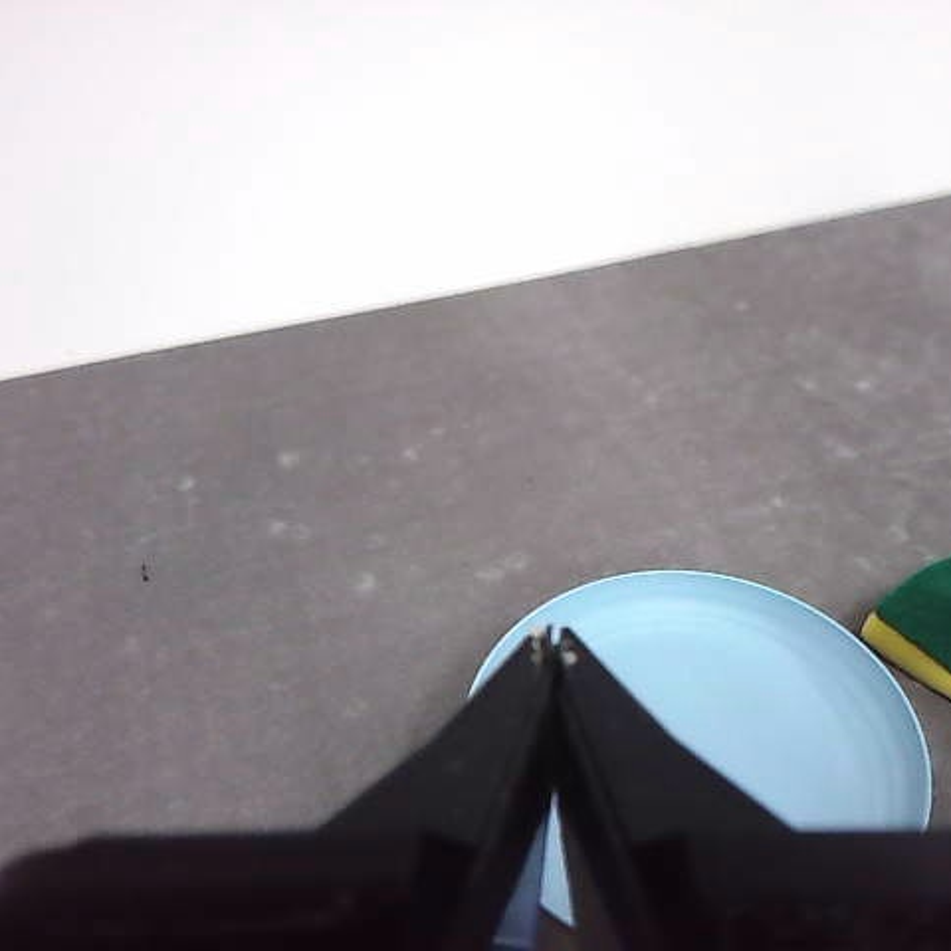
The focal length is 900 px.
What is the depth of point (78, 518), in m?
0.571
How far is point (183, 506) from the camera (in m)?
0.578
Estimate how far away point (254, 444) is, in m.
0.632
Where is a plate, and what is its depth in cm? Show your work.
Location: (745, 672)
Endpoints: (541, 606), (930, 769)
Apparent size = √((930 - 541)² + (769 - 606)²) = 422 px
Physical size ≈ 19.2 cm
Distance from the camera = focal length · physical size / apparent size = 900 · 19.2 / 422 = 40.9 cm
